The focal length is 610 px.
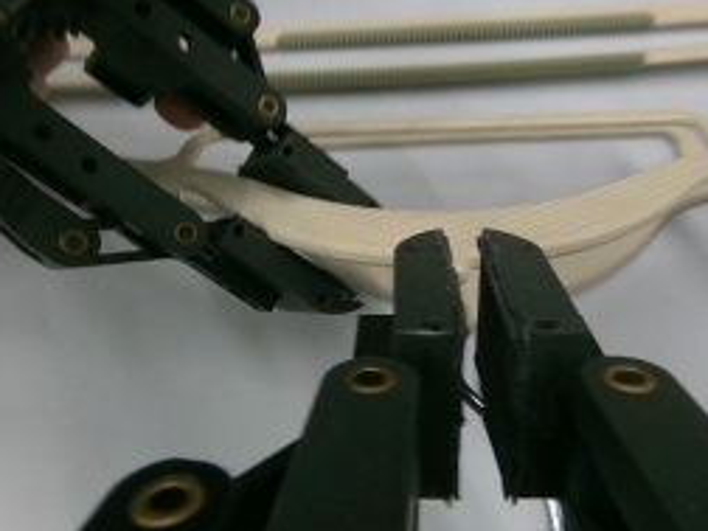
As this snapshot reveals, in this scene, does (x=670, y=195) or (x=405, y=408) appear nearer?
(x=405, y=408)

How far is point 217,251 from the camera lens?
0.470 feet

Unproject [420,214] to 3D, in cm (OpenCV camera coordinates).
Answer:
(1.6, -1.2, 14.0)

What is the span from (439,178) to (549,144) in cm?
4.1

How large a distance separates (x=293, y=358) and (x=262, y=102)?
0.07m

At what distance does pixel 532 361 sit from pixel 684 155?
0.16 metres

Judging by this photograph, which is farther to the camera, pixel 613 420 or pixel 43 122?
pixel 43 122

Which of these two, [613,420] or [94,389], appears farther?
[94,389]

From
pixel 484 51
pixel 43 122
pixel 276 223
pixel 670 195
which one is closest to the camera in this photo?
pixel 43 122

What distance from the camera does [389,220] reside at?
0.454 ft

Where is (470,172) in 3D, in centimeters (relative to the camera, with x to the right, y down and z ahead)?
(4.1, -3.2, 20.7)

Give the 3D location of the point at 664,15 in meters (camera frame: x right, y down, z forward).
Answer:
(0.123, -0.099, 0.227)

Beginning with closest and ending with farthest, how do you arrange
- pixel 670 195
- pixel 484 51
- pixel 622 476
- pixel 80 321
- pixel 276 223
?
pixel 622 476 < pixel 276 223 < pixel 670 195 < pixel 80 321 < pixel 484 51

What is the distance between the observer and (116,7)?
13.4 centimetres

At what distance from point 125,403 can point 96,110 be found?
0.12 metres

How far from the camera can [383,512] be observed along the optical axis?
50 mm

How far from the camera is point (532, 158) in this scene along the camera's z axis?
205 millimetres

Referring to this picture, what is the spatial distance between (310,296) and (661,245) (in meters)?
0.11

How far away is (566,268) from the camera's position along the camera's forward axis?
17.3 cm

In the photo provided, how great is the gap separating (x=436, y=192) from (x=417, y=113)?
36mm

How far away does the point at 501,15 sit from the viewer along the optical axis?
0.782 feet

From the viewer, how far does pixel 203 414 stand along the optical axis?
180 millimetres

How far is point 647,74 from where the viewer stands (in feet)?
0.71
